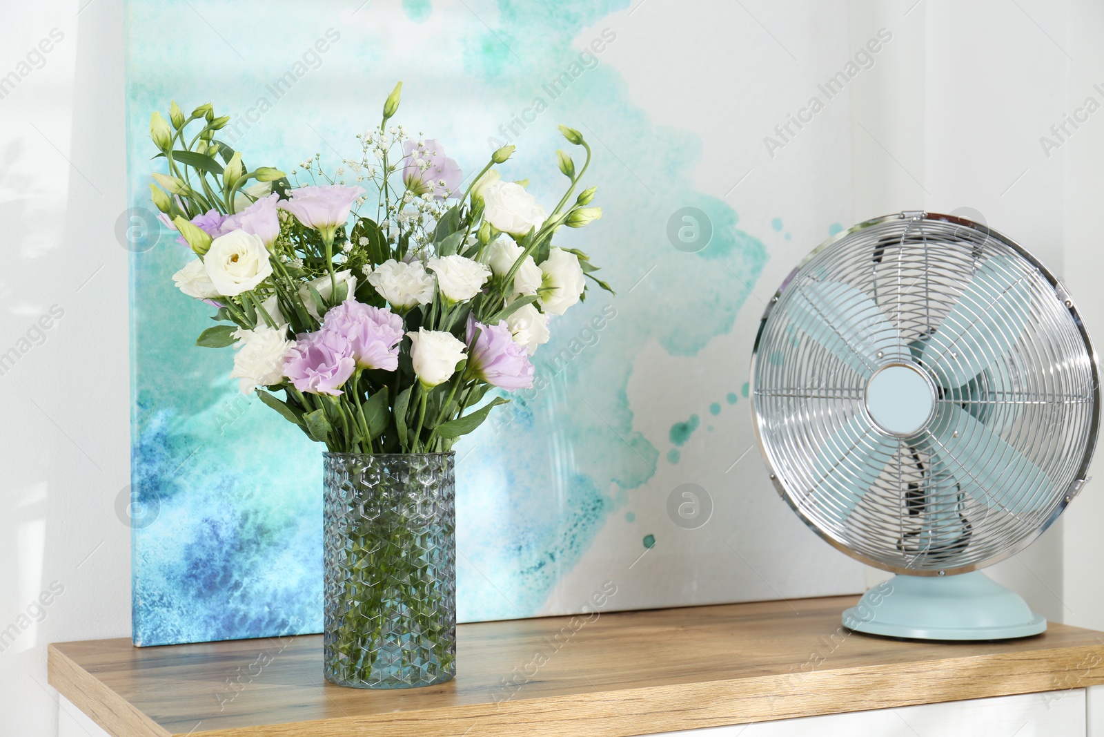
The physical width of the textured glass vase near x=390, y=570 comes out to 0.10 meters.
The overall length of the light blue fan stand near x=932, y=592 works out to 0.26 meters.
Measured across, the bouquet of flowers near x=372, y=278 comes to 0.37 meters.
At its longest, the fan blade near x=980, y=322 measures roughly 0.13 meters.
